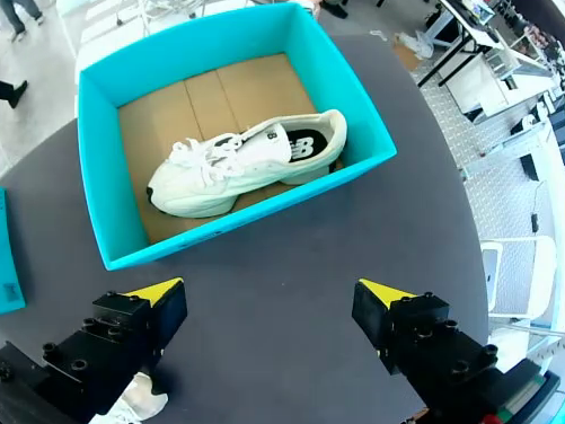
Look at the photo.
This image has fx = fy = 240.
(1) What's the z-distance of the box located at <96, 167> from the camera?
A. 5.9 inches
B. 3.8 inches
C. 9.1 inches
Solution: C.
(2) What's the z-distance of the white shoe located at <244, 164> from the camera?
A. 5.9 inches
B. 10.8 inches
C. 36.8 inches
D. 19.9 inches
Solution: B.
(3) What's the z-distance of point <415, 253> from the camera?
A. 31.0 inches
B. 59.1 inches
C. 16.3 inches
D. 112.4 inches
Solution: C.
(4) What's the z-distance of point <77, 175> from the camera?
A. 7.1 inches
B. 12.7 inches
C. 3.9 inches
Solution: B.
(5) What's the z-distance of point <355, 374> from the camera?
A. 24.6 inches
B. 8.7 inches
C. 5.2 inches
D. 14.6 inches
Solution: D.
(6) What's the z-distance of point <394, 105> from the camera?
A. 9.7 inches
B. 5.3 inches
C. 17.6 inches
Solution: C.
